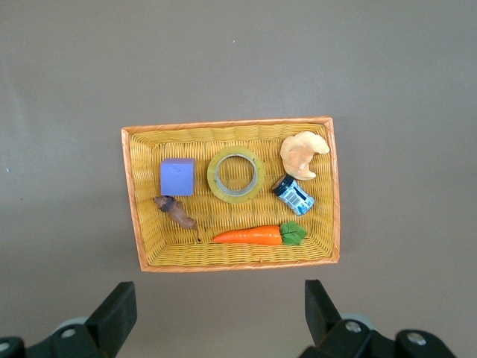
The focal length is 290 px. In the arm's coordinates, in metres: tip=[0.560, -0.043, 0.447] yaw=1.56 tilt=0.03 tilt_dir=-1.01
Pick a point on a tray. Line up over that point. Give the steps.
Tray: at (223, 124)
Going straight down, the gripper lands at: (237, 181)
Error right in the picture: about -0.022 m
Error up in the picture: about 0.115 m
Picture right, in the arm's axes = (cos(yaw), sin(yaw)) = (cos(1.56), sin(1.56)) = (0.011, 1.000)
Picture up, in the arm's axes = (-sin(yaw), cos(yaw)) = (-1.000, 0.011)
Move = error right * picture right + error up * picture up = -0.022 * (0.011, 1.000) + 0.115 * (-1.000, 0.011) = (-0.115, -0.021) m
Goal = tip + move = (0.560, -0.043) + (-0.115, -0.021) = (0.445, -0.064) m
Length of the move = sqrt((-0.115)^2 + (-0.021)^2) = 0.117 m
Already lined up (within 0.02 m)? 0.117 >= 0.02, so no
